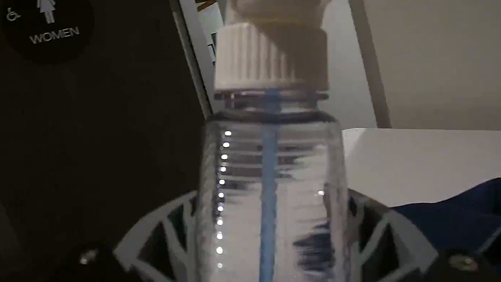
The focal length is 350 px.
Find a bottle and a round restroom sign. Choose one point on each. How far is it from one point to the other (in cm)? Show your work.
Bottle: at (273, 231), depth ≈ 8.8 cm
Round restroom sign: at (47, 19), depth ≈ 108.0 cm
Gap in the image plane ≈ 81.8 cm
Depth gap = 108.0 - 8.8 = 99.2 cm
Distance = √(gap in the image plane² + depth gap²) = √(81.8² + 99.2²) = 128.6 cm
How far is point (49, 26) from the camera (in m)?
1.084
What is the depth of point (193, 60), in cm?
146.8
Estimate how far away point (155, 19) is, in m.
1.345
